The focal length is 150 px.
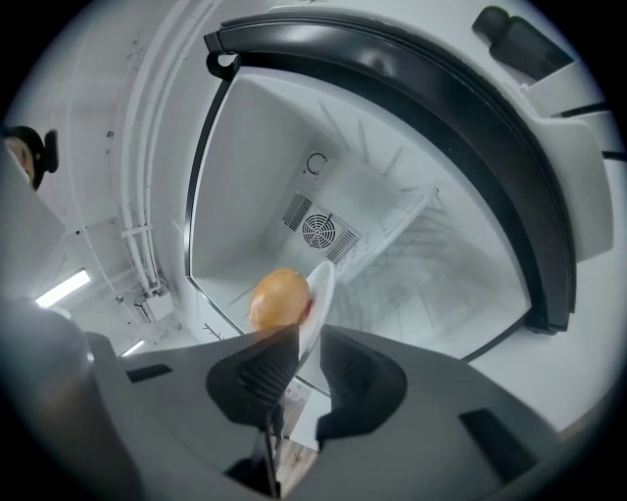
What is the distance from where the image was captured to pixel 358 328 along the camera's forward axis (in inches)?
14.66

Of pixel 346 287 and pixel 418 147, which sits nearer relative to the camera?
pixel 418 147

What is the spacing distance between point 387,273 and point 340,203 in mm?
193

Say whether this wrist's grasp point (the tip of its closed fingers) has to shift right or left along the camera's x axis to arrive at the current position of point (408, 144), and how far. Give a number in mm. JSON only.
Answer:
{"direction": "right", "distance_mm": 77}

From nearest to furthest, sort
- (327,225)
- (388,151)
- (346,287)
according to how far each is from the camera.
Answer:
(388,151), (327,225), (346,287)

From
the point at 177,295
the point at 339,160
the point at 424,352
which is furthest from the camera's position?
the point at 177,295

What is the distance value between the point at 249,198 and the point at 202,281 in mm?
209

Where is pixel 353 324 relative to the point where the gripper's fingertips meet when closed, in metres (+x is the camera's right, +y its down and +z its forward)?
(0.129, 0.153, 0.287)

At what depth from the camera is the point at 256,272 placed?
0.379 metres

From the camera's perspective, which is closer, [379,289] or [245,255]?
[379,289]

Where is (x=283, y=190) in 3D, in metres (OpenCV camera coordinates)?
(-0.065, -0.151, 0.340)

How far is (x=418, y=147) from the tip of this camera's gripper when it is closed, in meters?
0.153

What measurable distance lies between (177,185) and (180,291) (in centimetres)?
190.7

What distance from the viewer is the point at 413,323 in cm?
22.6

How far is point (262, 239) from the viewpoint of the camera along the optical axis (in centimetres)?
42.4

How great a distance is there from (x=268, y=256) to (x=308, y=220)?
173mm

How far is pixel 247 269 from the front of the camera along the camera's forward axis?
1.214 ft

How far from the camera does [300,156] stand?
11.33 inches

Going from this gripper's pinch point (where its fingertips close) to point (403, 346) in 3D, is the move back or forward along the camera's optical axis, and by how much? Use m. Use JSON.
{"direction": "back", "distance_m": 0.041}

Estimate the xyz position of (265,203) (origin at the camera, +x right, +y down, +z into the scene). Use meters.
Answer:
(-0.106, -0.115, 0.327)

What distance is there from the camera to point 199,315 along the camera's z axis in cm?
213.3

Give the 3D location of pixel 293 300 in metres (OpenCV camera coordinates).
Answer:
(-0.017, 0.050, 0.147)

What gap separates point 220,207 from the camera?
22.7 cm

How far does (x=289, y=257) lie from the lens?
1.348 feet

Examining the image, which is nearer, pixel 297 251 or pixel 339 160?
pixel 339 160

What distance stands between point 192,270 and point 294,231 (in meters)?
0.252

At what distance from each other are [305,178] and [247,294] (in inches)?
11.64
